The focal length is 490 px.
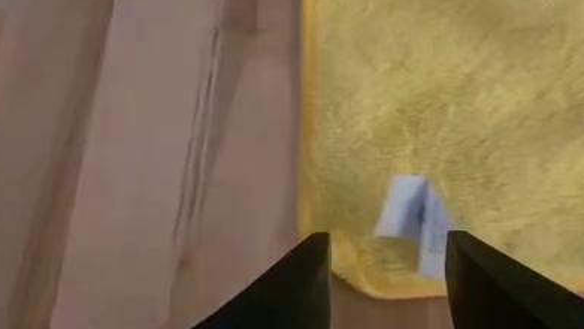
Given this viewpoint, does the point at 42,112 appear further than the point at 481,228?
Yes

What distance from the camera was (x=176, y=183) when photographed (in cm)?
16.6

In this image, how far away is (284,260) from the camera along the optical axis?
0.09 meters

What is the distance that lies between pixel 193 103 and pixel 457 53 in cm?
9.4

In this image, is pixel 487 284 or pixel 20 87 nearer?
pixel 487 284

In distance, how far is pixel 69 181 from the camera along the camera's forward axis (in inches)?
6.81

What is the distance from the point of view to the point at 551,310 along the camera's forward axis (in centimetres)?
6.4

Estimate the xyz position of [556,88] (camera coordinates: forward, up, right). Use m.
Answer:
(0.153, 0.025, 0.088)

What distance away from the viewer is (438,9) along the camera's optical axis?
0.17m

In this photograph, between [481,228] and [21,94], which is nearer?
[481,228]

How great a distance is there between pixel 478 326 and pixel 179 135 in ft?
0.40

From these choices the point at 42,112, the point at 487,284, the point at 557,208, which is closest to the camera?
the point at 487,284

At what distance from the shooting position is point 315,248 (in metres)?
0.09

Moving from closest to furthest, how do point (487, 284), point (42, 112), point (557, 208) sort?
point (487, 284), point (557, 208), point (42, 112)

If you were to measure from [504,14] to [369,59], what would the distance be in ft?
0.17

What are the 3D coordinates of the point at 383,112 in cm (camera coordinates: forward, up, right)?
(16.2, 1.7, 3.1)

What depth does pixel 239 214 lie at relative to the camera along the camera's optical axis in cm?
15.9

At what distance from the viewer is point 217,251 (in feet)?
0.52

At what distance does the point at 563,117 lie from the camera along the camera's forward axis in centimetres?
15.0

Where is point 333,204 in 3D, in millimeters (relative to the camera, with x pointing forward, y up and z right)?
(155, -13, 14)

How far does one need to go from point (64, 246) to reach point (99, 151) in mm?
33

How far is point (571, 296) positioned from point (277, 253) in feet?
0.32

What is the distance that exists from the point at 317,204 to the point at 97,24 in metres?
0.11
